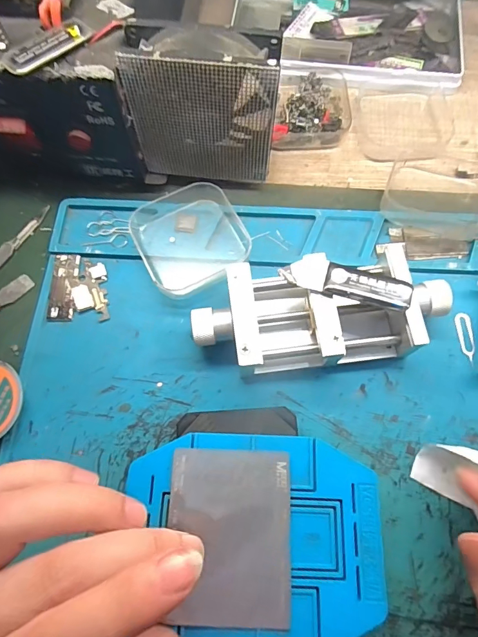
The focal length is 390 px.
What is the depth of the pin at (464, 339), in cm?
22.8
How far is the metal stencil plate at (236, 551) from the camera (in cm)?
17.5
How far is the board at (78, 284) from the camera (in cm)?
24.1
